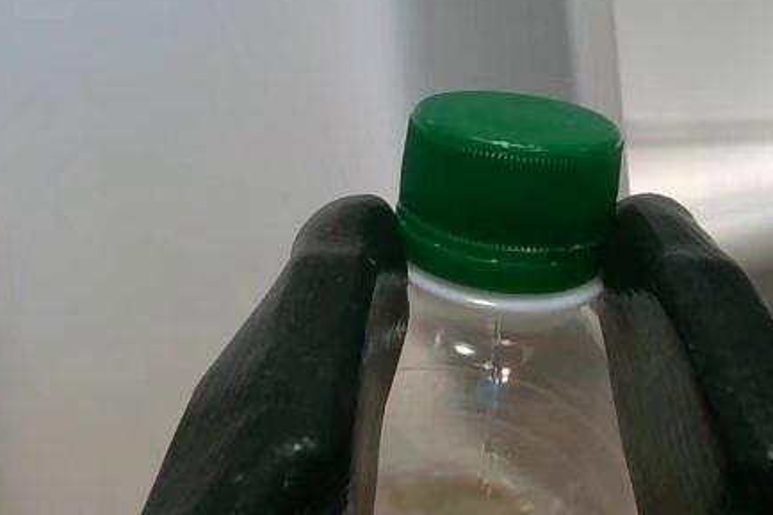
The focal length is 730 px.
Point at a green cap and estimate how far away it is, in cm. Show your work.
Location: (510, 188)
Edges: (401, 181), (615, 206)
Size in pixels = sqrt((615 - 401)**2 + (206 - 181)**2) = 215 px
True size ~ 2.7 cm
Depth = focal length * true size / size in pixels = 730 * 2.7 / 215 = 9.2 cm
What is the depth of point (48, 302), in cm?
14.9
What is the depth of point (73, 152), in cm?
15.0
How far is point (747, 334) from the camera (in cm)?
6.6
